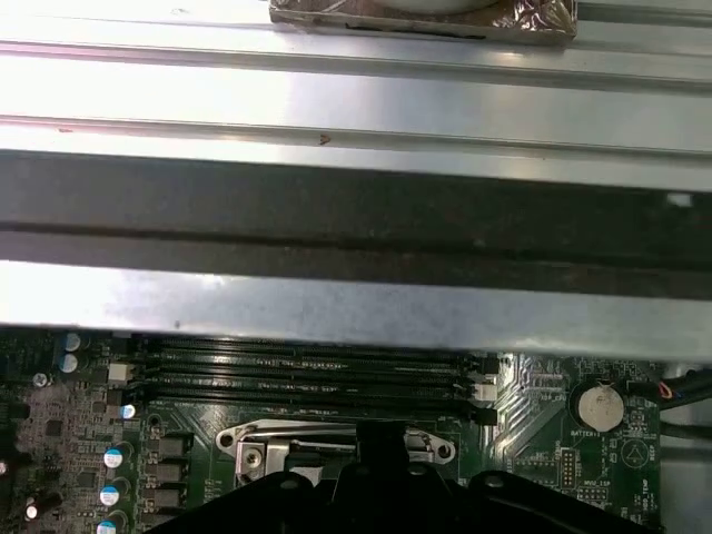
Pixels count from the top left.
Taking depth into account, what's the distance between the point at column 686, row 490 and the point at column 603, row 322?
Options: 22.6 centimeters | 41.5 centimeters | 76.3 centimeters | 140.2 centimeters
-> 22.6 centimeters
How much distance separates the camera from the point at column 471, row 90?
Options: 23.1 centimeters | 15.9 centimeters
-> 23.1 centimeters
Determine whether the point at column 603, row 322 is located at a distance greater than 10 centimeters from the camera.
Options: No | Yes
-> No
How far is the point at column 586, row 377 away from the point at column 544, row 20?
Options: 8.8 centimeters | 17.9 centimeters
-> 17.9 centimeters
